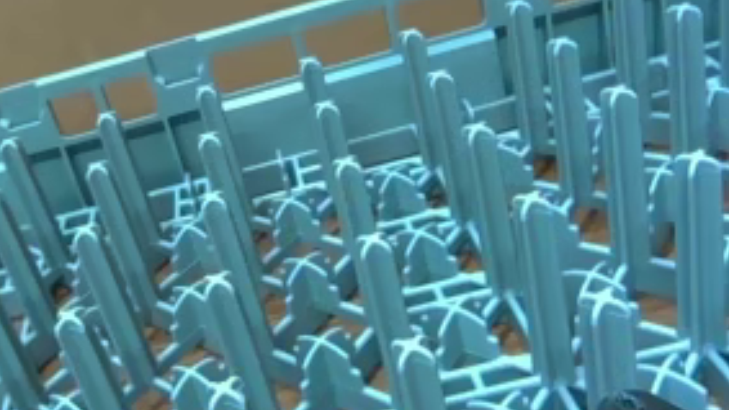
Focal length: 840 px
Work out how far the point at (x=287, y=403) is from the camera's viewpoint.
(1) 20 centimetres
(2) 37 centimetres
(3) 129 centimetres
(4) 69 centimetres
(2)
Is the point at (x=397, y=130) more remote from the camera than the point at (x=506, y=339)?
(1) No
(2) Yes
(2)
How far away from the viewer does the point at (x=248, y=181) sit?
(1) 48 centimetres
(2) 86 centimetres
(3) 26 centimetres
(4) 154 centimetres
(1)
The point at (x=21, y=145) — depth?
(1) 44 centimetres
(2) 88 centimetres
(1)
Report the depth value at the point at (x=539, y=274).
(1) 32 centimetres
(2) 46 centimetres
(1)
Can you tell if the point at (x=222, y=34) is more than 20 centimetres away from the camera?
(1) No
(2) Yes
(2)
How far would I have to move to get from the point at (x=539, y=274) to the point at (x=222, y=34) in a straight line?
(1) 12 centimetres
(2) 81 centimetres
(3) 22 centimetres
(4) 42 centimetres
(3)
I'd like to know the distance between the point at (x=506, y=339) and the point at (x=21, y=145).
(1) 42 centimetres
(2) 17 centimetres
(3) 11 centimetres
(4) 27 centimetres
(4)
